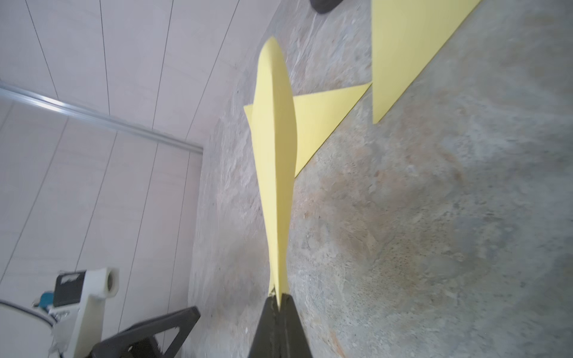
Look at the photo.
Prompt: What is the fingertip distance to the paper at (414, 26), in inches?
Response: 8.5 inches

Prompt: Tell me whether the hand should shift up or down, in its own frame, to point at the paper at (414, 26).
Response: up

